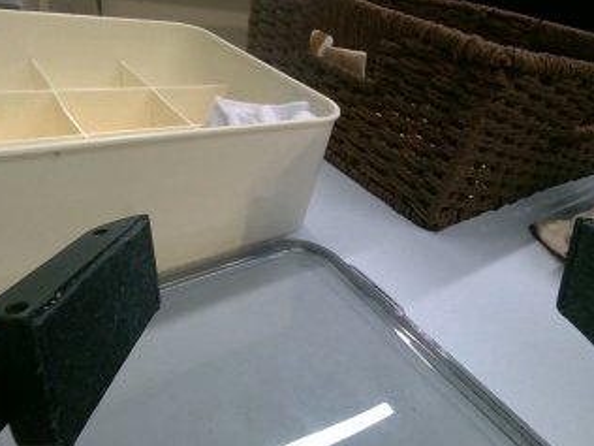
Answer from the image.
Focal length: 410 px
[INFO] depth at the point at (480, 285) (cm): 23.9
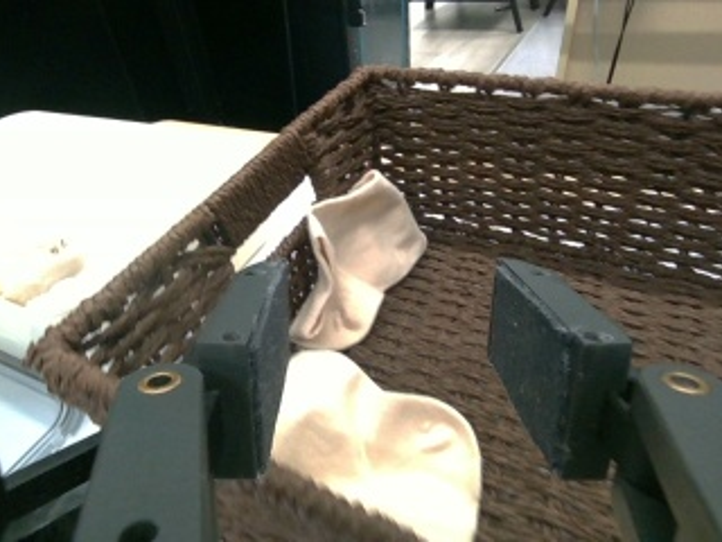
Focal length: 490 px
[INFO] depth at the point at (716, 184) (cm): 26.8
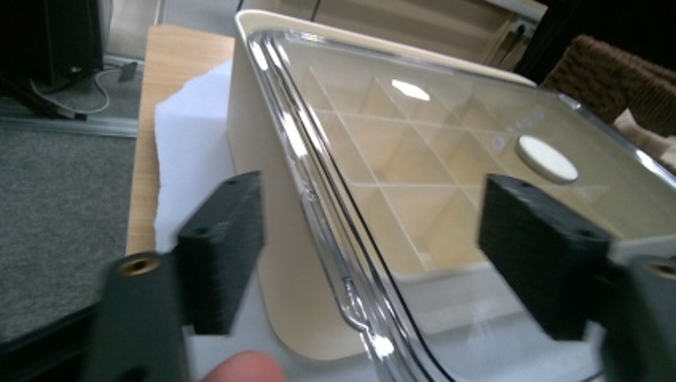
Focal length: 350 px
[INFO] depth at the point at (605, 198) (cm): 25.2
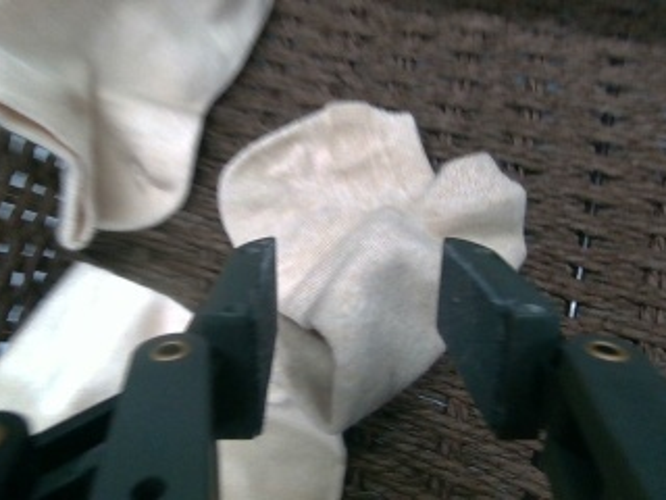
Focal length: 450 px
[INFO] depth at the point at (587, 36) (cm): 16.5
